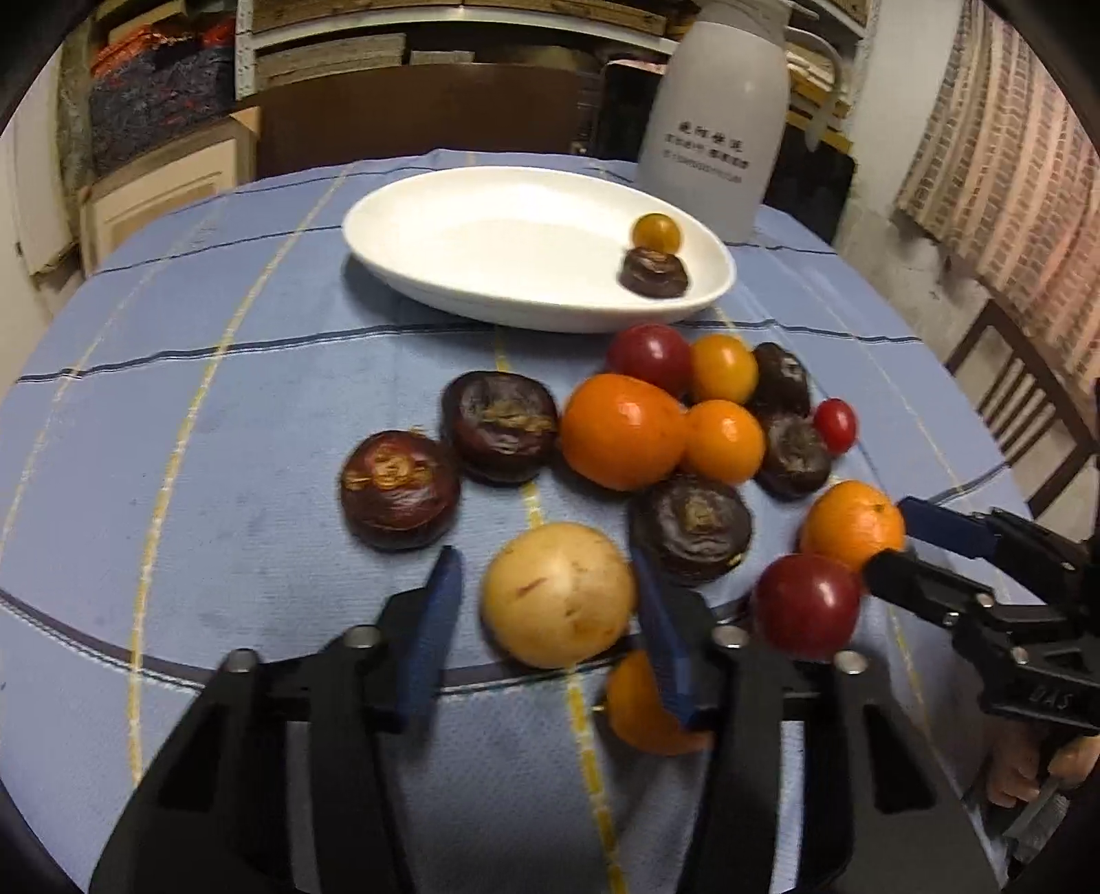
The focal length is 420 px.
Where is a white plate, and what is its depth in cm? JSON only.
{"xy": [513, 246], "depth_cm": 27.1}
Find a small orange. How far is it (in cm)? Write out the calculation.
Location: (624, 432)
Edge pixels: (565, 407), (680, 459)
Span in the image = sqrt((680 - 565)^2 + (459 - 407)^2) = 126 px
Actual span ≈ 4.3 cm
Depth = focal length * actual span / span in the image = 420 * 4.3 / 126 = 14.3 cm
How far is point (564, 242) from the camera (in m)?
0.285
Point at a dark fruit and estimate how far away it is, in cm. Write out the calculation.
Location: (498, 417)
Edge pixels: (500, 372), (500, 483)
Span in the image = 483 - 372 = 111 px
Actual span ≈ 4.1 cm
Depth = focal length * actual span / span in the image = 420 * 4.1 / 111 = 15.5 cm
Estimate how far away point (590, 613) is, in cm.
10.0
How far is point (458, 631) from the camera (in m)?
0.119
